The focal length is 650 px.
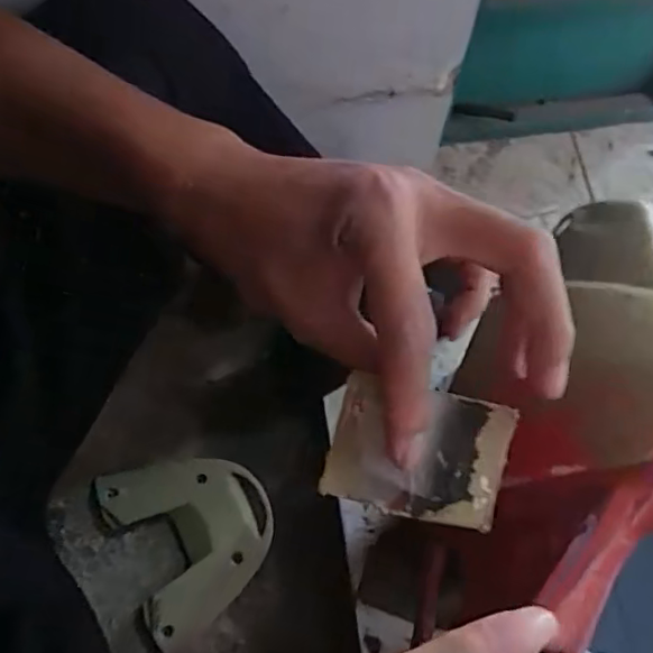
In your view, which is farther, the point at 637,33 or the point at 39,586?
the point at 637,33

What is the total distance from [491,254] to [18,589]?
434 mm

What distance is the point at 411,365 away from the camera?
0.668 ft

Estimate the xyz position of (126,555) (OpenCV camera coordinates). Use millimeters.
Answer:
(-234, 268, 754)

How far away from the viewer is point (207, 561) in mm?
736

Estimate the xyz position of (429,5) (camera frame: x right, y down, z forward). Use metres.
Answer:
(0.073, -0.228, 0.459)

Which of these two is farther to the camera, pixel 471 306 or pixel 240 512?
pixel 240 512

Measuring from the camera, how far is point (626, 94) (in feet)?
2.863

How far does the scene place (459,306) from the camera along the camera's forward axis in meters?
0.254

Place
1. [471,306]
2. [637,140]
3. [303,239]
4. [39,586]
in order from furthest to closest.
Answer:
[637,140], [39,586], [471,306], [303,239]

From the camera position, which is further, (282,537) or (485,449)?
(282,537)

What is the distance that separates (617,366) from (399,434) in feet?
0.720

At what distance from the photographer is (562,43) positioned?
2.436ft

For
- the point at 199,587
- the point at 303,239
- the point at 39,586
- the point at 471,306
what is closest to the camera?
the point at 303,239

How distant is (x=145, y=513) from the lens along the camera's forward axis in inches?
29.53

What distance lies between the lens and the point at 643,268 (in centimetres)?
43.9

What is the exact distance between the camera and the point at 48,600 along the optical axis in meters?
0.470

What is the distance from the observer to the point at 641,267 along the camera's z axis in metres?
0.441

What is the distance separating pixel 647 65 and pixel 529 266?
732mm

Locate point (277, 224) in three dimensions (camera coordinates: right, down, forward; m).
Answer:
(-0.017, -0.035, 0.225)

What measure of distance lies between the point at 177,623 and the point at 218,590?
0.177 ft

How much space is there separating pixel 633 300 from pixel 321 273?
275 mm

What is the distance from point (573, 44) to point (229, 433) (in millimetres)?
610
